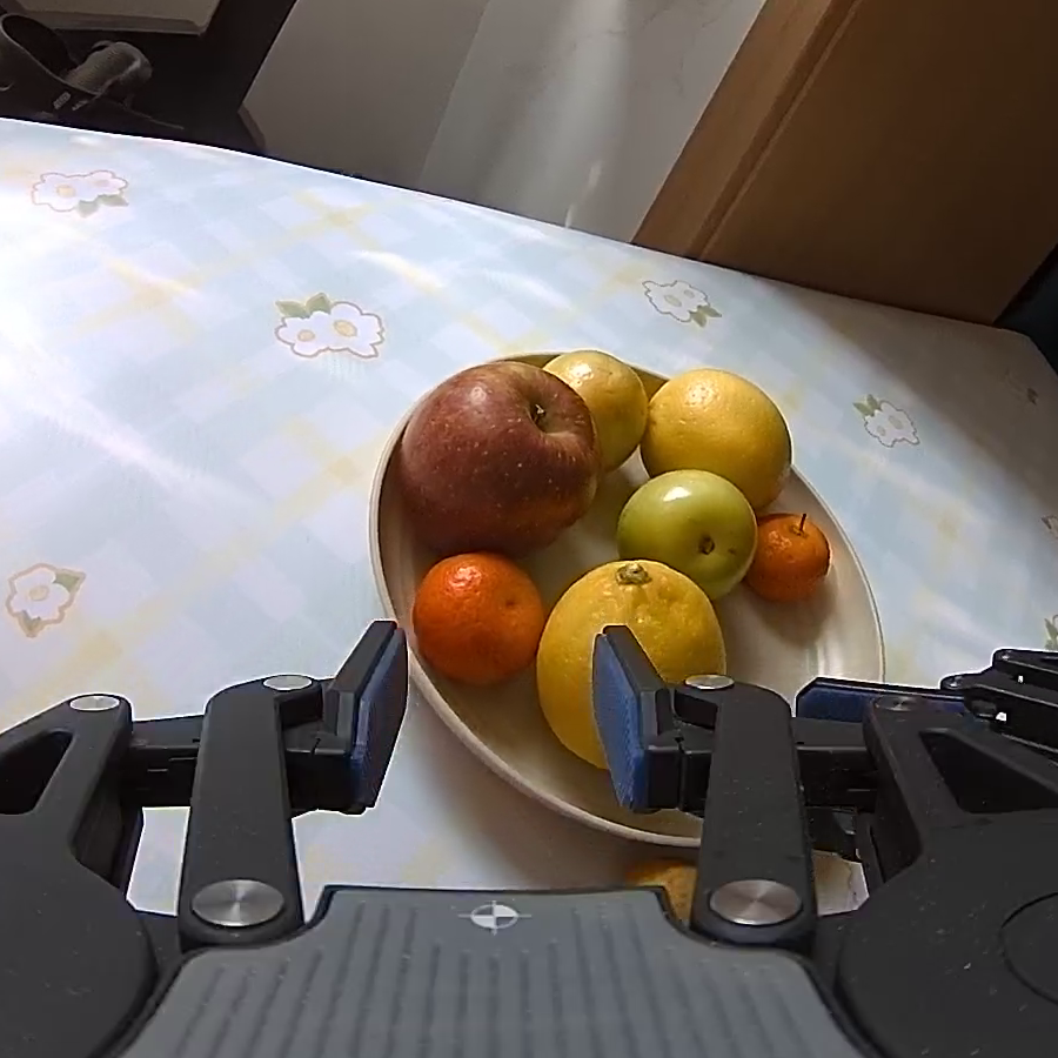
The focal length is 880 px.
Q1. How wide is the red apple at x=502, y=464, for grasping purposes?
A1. approximately 0.062 m

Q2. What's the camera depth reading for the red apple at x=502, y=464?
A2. approximately 0.252 m

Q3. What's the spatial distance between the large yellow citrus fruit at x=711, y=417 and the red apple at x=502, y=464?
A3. approximately 0.098 m

